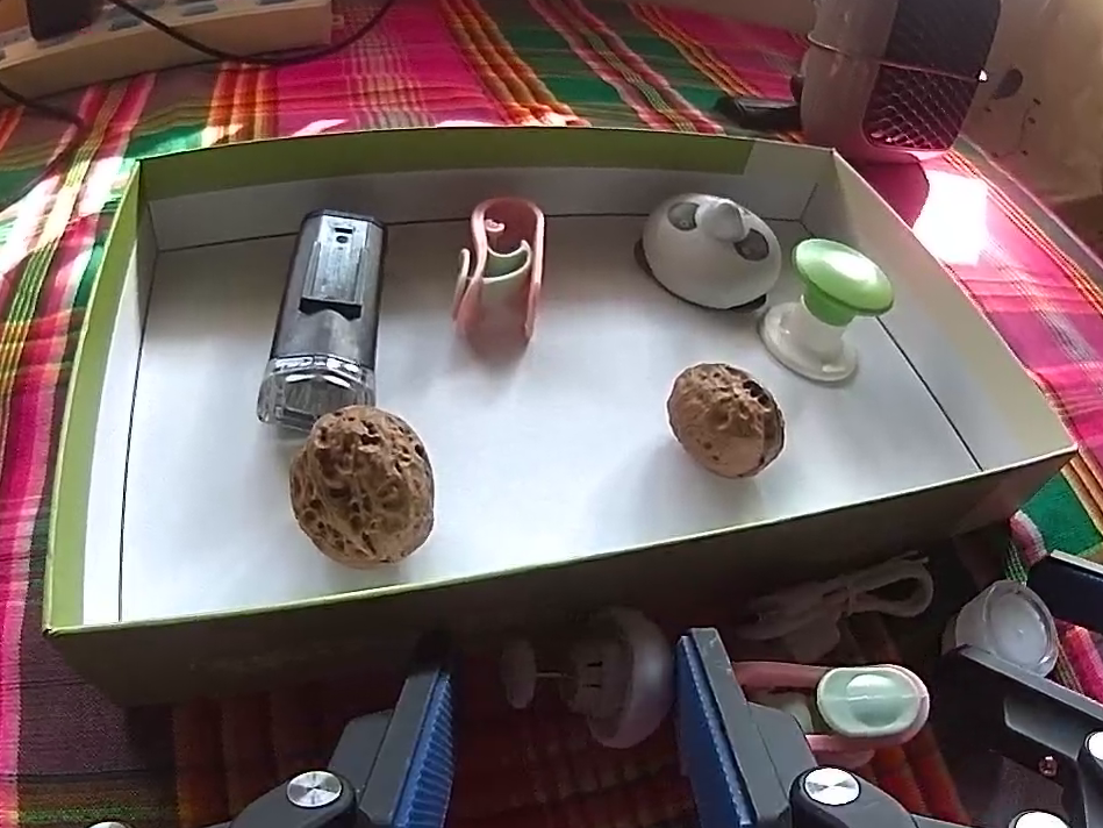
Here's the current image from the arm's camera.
### If this shot were displayed unmirrored, unlike a selfie preview, is the power strip on the left or right of the white round gadget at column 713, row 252?
left

### Someone behind the camera has a finger on the power strip. Should I tell them to slide it right or left to reach the pink clip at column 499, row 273?
right

### To guard the pink clip against a sideways collision with the white round gadget, on which side of the pink clip should a bumper go, right or left?
right

### Ranked by vertical place in the image, with rank 1 nearest the top edge, which of the white round gadget or the power strip has the lower-numbered rank?
the power strip

